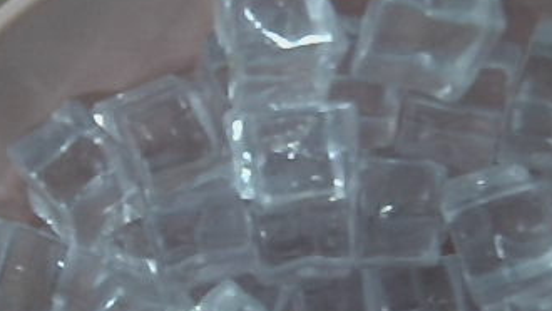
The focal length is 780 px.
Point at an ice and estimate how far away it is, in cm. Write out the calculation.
Location: (434, 20)
Edges: (369, 8), (495, 42)
Size in pixels = sqrt((495 - 369)**2 + (42 - 8)**2) = 131 px
Real size ~ 2.7 cm
Distance from the camera = focal length * real size / size in pixels = 780 * 2.7 / 131 = 16.1 cm
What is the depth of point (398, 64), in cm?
16.2
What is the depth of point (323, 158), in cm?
16.8
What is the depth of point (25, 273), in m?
0.163
